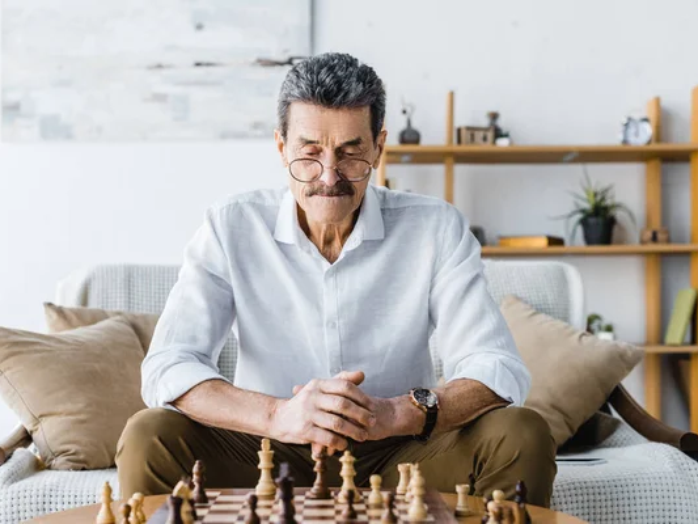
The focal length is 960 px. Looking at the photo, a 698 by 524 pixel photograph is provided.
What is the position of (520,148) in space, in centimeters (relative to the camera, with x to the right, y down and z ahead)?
(66, -44, 370)

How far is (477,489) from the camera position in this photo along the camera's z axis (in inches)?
63.0

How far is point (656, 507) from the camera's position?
7.17ft

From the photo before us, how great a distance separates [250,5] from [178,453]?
2632 mm

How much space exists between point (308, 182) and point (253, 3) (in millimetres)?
2202

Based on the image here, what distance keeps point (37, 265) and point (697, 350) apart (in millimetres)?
2629

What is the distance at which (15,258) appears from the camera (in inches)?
151

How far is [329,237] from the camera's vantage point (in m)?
2.03

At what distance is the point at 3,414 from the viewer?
3.82 metres

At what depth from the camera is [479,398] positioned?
1.75 meters

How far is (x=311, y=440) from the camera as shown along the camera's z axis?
1.57 meters

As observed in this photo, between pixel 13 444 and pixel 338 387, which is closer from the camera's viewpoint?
pixel 338 387

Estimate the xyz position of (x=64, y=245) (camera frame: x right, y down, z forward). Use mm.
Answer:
(-1148, -66, 3846)

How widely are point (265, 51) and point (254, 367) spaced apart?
2168 mm

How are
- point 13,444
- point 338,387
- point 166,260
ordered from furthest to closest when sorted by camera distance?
1. point 166,260
2. point 13,444
3. point 338,387

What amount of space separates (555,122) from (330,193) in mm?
2333

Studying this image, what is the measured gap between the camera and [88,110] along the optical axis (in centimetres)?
384

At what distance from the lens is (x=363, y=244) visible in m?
2.02

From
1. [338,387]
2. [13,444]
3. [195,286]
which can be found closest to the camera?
[338,387]

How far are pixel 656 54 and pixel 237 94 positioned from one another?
68.5 inches

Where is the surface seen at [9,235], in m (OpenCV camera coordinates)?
(-1.37, -0.11, 3.84)

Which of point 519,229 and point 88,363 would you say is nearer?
point 88,363

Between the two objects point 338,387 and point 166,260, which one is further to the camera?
point 166,260
